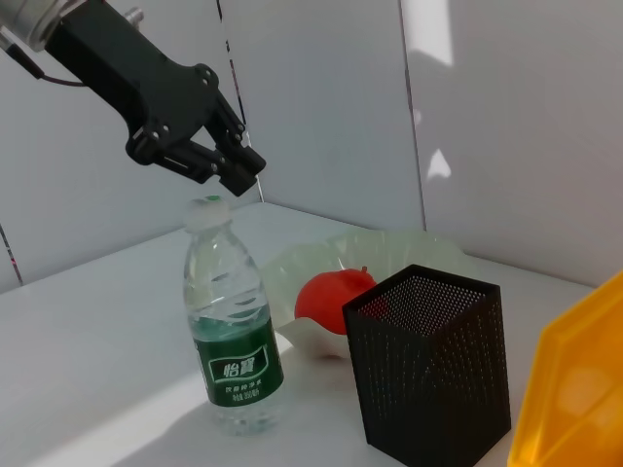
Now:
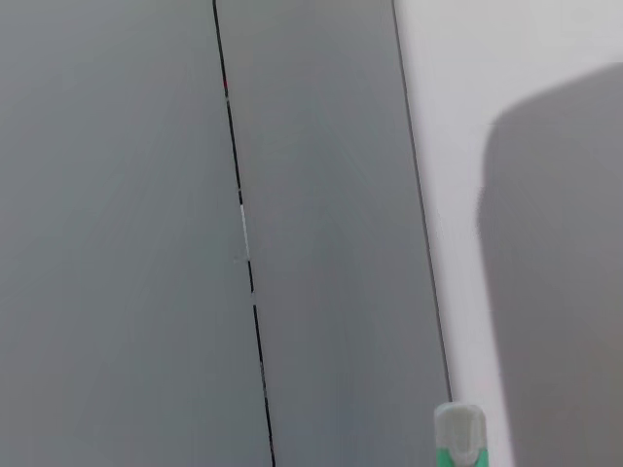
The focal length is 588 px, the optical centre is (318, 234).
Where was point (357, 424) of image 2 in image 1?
[325, 104]
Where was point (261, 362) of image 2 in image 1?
[232, 67]
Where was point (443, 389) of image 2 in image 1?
[399, 53]
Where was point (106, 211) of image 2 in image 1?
out of view
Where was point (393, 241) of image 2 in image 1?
out of view
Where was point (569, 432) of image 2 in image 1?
[501, 65]
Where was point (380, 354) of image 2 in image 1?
[344, 33]
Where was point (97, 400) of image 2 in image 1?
[86, 100]
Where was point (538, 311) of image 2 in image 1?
out of view
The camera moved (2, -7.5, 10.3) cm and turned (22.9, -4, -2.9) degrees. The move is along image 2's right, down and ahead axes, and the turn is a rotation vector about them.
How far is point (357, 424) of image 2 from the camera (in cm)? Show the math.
Match in image 1: (325, 104)
Lens distortion: small
Without the rotation = (325, 104) rotated by (-22.9, 4, 2.9) degrees = (367, 344)
Shift in y = 344 - 424 = -80 px
Pixels from centre = 344 - 234 = 110 px
Depth = (focal length × move down - pixels from centre × move ahead) / shift = (588 × (-7.5) - 110 × 10.3) / (-80) = (-4410 - 1133) / (-80) = -5543 / (-80) = 69.3 cm
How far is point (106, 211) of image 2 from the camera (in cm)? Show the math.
Match in image 1: out of view, so can't triangulate
Estimated depth ≈ 81.4 cm
